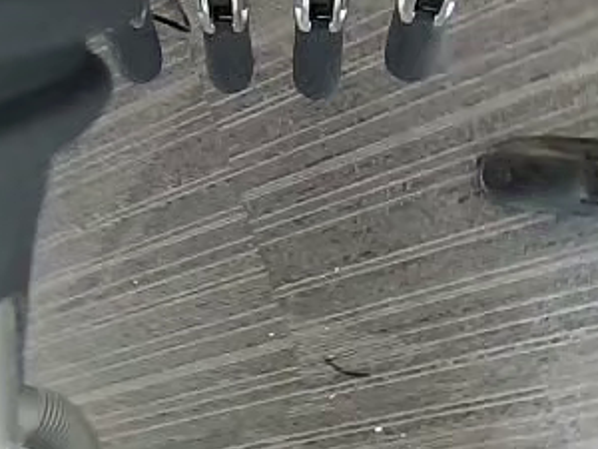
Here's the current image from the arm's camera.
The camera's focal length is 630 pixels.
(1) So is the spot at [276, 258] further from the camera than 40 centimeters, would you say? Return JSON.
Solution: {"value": true}
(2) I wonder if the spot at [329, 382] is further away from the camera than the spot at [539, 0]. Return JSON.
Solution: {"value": true}
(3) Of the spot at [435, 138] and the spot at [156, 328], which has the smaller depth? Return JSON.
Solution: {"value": "spot at [435, 138]"}
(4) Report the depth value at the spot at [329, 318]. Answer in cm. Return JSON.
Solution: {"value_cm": 68.2}
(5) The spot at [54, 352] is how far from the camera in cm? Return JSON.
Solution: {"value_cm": 80.6}
